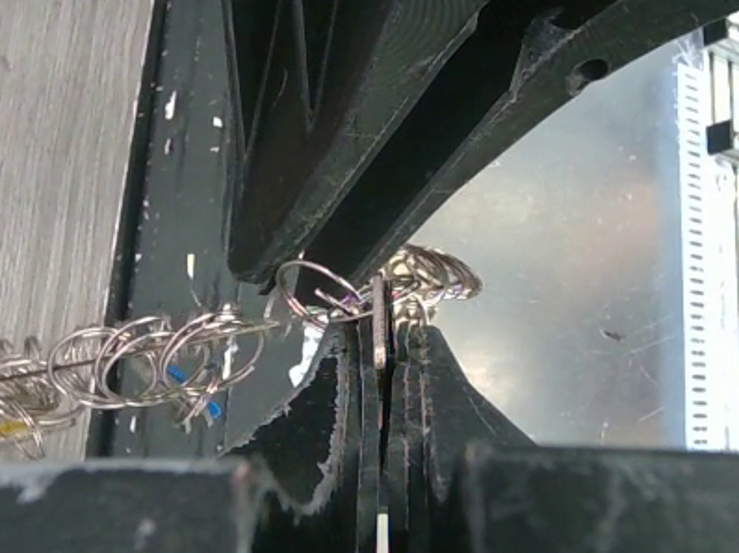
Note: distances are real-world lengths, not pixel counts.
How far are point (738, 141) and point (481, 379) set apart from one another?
36.5 cm

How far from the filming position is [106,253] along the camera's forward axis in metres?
0.402

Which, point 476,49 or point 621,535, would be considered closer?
point 621,535

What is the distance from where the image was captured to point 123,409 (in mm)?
397

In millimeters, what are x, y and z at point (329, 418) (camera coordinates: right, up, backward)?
(-5, -17, -91)

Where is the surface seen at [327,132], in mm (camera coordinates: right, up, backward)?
(-8, 28, -141)

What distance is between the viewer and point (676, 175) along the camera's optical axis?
647 mm

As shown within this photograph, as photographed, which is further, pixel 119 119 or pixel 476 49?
pixel 119 119

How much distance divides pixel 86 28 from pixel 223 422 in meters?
0.235

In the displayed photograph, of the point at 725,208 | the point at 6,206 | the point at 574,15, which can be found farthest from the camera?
the point at 725,208

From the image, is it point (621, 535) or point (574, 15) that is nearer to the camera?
point (621, 535)

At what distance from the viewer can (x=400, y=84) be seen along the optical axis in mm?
135

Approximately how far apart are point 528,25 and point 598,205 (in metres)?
0.476

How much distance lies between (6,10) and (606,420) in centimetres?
49.1

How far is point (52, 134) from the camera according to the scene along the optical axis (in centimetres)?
39.5

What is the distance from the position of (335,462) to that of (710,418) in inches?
25.22

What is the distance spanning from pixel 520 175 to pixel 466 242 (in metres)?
0.078

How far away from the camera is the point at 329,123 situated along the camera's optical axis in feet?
0.464

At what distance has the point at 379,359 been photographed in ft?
0.391

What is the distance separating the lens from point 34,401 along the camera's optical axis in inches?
14.64

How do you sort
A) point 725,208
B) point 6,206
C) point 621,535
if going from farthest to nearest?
point 725,208, point 6,206, point 621,535

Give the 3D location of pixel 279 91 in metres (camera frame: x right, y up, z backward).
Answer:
(-0.019, 0.040, -0.158)

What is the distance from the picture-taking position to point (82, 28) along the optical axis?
408mm
